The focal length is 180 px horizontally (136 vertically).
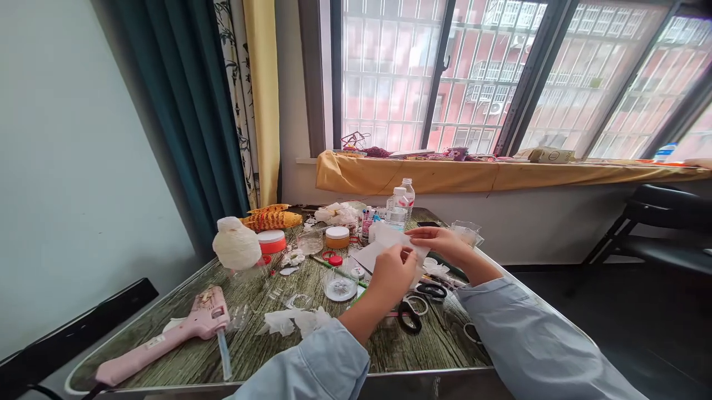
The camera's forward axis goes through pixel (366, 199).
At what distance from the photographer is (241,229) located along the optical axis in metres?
0.33

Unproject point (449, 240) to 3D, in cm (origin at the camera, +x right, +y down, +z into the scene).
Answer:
(15.1, 9.9, 32.4)

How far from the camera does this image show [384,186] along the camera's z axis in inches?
30.41

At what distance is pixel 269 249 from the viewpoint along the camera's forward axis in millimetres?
461

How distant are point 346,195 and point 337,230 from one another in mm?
357

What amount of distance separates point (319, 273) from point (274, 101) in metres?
0.71

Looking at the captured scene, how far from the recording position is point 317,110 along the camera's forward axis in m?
0.68

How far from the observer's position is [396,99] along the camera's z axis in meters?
1.37

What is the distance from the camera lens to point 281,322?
0.837 feet

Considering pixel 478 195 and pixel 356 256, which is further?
pixel 478 195

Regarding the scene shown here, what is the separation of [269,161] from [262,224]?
304 mm

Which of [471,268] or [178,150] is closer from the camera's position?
[471,268]

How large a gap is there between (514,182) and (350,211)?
862 millimetres

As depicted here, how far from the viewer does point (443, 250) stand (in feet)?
1.04

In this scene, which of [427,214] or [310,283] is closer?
[310,283]

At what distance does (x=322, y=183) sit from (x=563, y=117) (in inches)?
94.40

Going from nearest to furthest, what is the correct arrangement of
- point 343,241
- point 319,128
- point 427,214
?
point 343,241, point 319,128, point 427,214

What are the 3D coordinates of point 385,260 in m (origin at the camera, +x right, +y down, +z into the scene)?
(0.030, 0.131, 0.283)

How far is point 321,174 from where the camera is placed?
67.5 centimetres

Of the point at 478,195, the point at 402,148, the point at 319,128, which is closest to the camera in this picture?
the point at 319,128

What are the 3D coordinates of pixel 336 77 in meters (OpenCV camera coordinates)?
(-0.189, -1.023, 1.124)

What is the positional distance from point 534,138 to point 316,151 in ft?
7.29

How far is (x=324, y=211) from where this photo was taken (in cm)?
58.3
